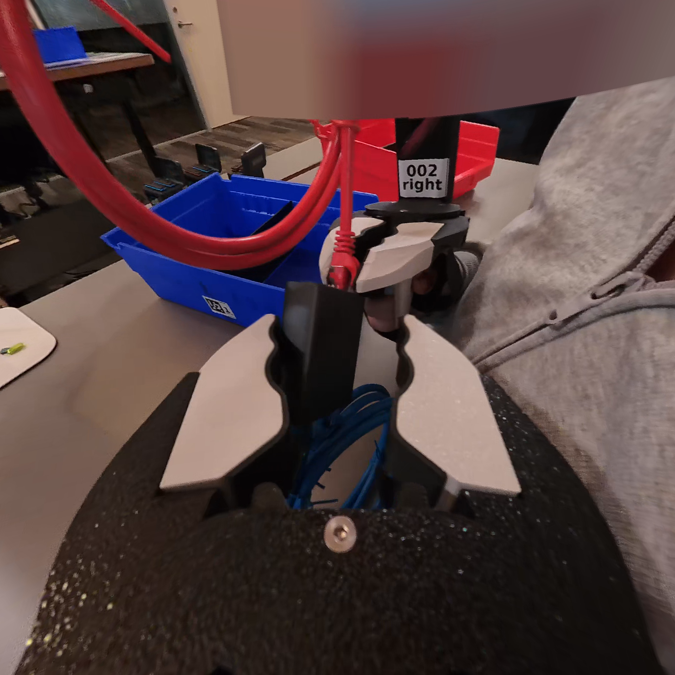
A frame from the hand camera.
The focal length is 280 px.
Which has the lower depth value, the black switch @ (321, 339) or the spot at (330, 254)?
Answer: the black switch @ (321, 339)
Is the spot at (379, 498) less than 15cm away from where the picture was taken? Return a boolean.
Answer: false
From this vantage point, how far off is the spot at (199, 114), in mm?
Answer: about 3468mm
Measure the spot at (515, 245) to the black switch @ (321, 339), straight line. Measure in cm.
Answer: about 18.1cm
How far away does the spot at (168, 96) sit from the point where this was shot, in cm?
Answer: about 322.0cm
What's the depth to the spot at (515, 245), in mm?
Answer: about 209mm
